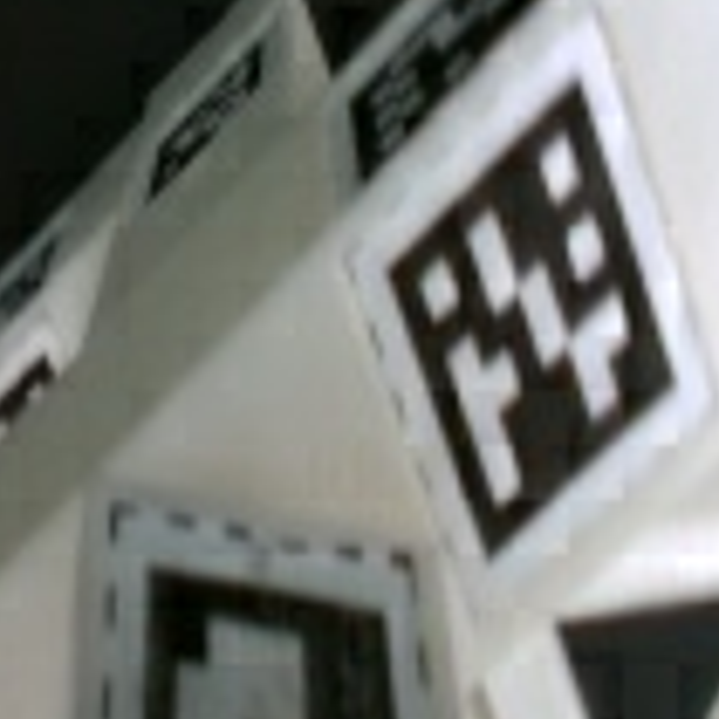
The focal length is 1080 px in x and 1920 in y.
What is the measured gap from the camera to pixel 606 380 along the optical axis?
0.101m

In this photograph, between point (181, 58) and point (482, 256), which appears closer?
point (482, 256)

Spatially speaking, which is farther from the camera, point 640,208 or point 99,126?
point 99,126

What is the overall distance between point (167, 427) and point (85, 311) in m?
0.071

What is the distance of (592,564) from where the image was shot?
105 mm

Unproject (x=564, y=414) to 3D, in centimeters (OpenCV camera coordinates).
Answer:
(1.9, 0.3, 10.2)

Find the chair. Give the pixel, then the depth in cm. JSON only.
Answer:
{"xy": [503, 284], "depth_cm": 9.9}

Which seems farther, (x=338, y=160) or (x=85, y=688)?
(x=338, y=160)

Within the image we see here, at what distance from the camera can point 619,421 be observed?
0.102 m

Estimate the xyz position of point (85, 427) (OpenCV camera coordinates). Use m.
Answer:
(-0.028, 0.004, 0.110)

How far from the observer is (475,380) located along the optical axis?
10.0 cm

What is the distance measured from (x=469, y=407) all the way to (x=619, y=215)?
16mm

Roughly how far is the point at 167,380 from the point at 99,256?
0.069 m

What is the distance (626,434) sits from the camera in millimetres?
103

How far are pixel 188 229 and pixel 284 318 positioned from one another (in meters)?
0.039

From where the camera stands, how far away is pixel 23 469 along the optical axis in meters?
0.115

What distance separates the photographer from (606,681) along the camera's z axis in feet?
0.749

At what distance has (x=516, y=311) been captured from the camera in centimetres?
9.9
